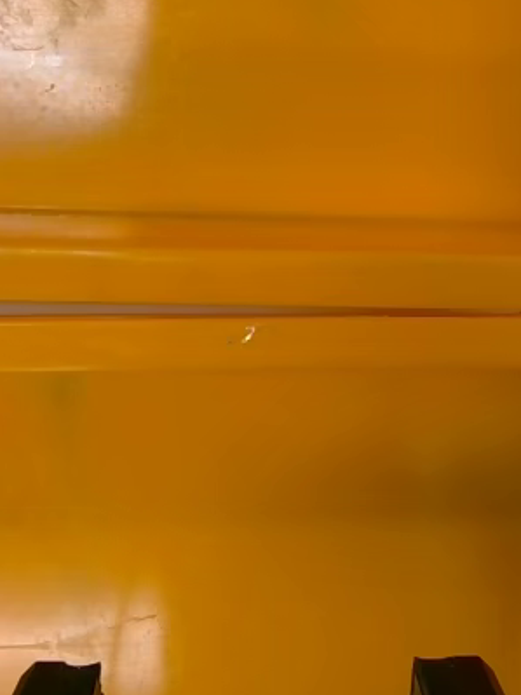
How far from the camera would you say pixel column 216, row 558 is (centimetres)? Round it. -> Pixel column 216, row 558 sits about 28 centimetres away.
How far from the camera would you say pixel column 263, row 553 is (centimetres)? Round it. -> Pixel column 263, row 553 sits about 28 centimetres away.
How far from the camera would you say pixel column 220, row 657 is (centimetres)? Round it. -> Pixel column 220, row 657 sits about 29 centimetres away.
How far from the camera would you say pixel column 46, row 572 is (centimetres)? Round it. -> Pixel column 46, row 572 sits about 27 centimetres away.
How far from the camera would you say pixel column 114, row 455 is (centimetres)? Round it. -> Pixel column 114, row 455 sits about 26 centimetres away.
